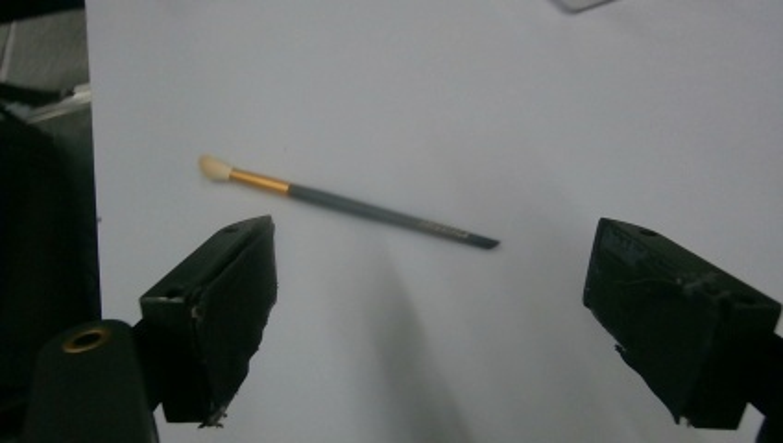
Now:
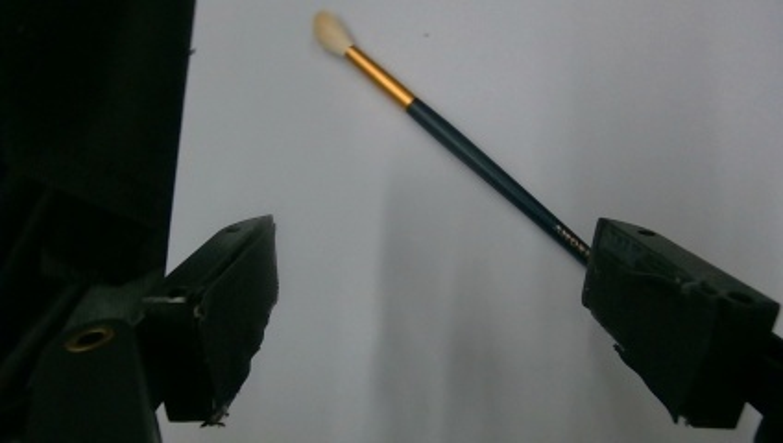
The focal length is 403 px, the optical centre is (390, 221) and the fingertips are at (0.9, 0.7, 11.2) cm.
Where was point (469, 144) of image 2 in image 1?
[346, 200]
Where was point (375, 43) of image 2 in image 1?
[249, 163]
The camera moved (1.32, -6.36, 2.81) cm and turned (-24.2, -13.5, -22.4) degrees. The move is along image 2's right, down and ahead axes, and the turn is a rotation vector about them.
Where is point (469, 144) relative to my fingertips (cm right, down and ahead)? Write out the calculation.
In image 1: (346, 200)
Lens distortion: small
Corrected for the turn = (346, 200) rotated by (24.2, 13.5, 22.4) degrees = (490, 19)
Disparity in y = 19 - 144 = -125 px
Pixels from centre = 19 - 221 = -202 px
Depth = (focal length · move down - pixels from centre · move ahead) / disparity = (403 · (-6.36) - (-202) · 2.81) / (-125) = (-2563.08 - (-567.62)) / (-125) = -1995.46 / (-125) = 16.0 cm
Right of the camera = (x - centre x) · depth / focal length = (469 - 390) · 16.0 / 403 = 3.1 cm
Down from the camera = (y - centre y) · depth / focal length = (144 - 221) · 16.0 / 403 = -3.1 cm
Offset = (right, down, depth) - fingertips = (3.1, -3.1, 16.0) - (0.9, 0.7, 11.2) = (2.2, -3.8, 4.8) cm
Would closing now pinch that exact spot? no
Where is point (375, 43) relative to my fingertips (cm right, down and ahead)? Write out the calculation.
In image 1: (249, 163)
Lens distortion: small
Corrected for the turn = (249, 163) rotated by (24.2, 13.5, 22.4) degrees = (405, -64)
Disparity in y = -64 - 43 = -107 px
Pixels from centre = -64 - 221 = -285 px
Depth = (focal length · move down - pixels from centre · move ahead) / disparity = (403 · (-6.36) - (-285) · 2.81) / (-107) = (-2563.08 - (-800.85)) / (-107) = -1762.23 / (-107) = 16.5 cm
Right of the camera = (x - centre x) · depth / focal length = (375 - 390) · 16.5 / 403 = -0.6 cm
Down from the camera = (y - centre y) · depth / focal length = (43 - 221) · 16.5 / 403 = -7.3 cm
Offset = (right, down, depth) - fingertips = (-0.6, -7.3, 16.5) - (0.9, 0.7, 11.2) = (-1.5, -8.0, 5.3) cm
Would closing now pinch that exact spot? no
